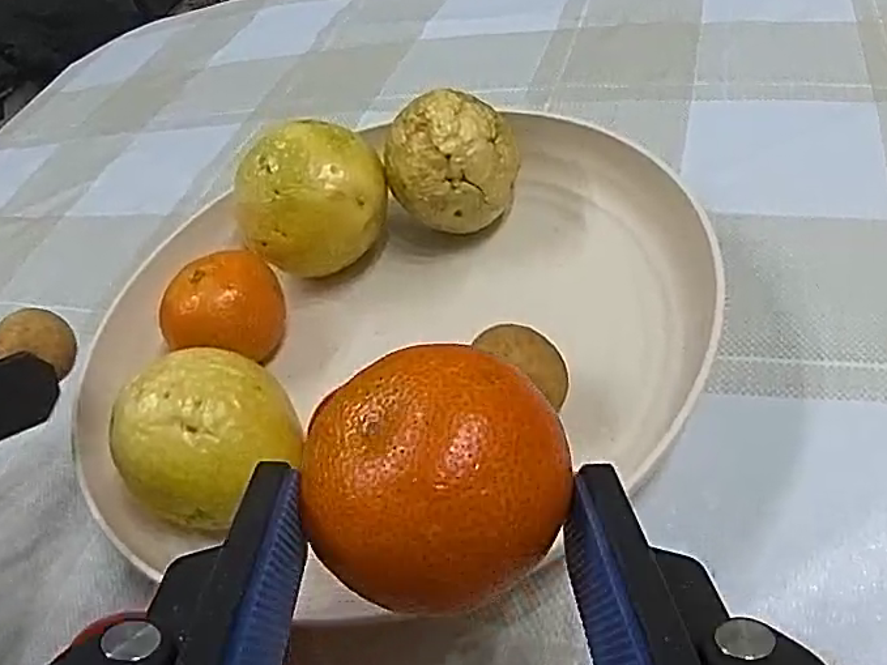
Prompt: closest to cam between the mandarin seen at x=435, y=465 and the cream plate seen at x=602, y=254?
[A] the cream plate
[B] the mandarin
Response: [B] the mandarin

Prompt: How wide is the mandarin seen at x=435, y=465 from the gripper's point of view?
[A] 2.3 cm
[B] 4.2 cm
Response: [B] 4.2 cm

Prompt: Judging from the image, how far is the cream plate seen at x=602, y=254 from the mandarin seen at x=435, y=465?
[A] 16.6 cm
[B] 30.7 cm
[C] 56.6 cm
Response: [A] 16.6 cm

